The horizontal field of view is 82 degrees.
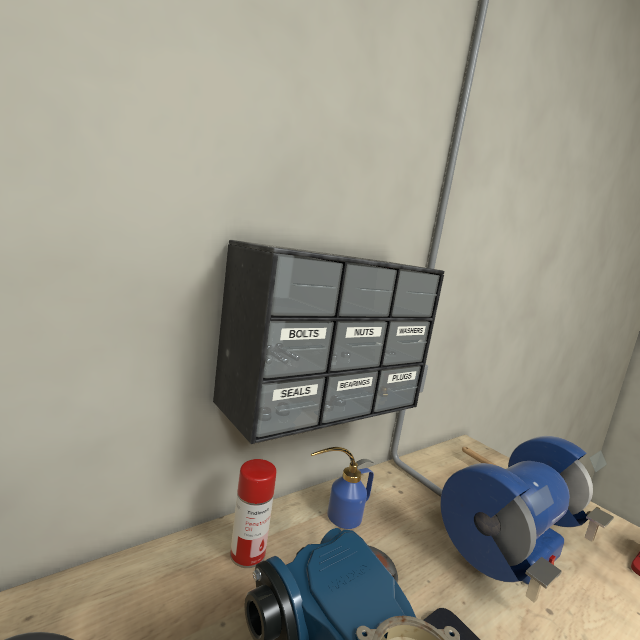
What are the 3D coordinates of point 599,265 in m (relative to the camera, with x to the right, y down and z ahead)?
(1.286, -0.251, 1.698)

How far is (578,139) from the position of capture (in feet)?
4.23

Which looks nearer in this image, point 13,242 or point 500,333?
point 13,242

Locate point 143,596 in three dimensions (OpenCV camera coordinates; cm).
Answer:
(-27.6, 43.2, 57.6)

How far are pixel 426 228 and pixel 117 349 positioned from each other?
73.5 cm

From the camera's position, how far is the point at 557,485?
745mm

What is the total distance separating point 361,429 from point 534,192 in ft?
3.09

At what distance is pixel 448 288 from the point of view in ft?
3.43

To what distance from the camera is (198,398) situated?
67.0 centimetres

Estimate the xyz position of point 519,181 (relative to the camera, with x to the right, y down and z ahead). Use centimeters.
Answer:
(61.0, -42.4, 113.0)

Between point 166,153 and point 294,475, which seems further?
point 294,475

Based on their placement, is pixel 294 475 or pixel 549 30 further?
pixel 549 30

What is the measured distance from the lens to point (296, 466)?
0.86m

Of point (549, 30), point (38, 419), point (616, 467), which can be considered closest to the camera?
point (38, 419)

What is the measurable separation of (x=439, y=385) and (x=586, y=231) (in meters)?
1.00

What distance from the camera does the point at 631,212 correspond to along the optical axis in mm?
1781

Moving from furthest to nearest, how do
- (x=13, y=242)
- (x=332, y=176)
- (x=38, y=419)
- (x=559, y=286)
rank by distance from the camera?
1. (x=559, y=286)
2. (x=332, y=176)
3. (x=38, y=419)
4. (x=13, y=242)

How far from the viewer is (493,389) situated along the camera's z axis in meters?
1.36

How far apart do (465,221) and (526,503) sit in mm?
696

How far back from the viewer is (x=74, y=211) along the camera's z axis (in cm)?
49.7

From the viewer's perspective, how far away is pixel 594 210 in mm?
1516

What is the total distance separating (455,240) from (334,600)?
879 mm

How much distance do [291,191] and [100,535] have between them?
2.241 feet
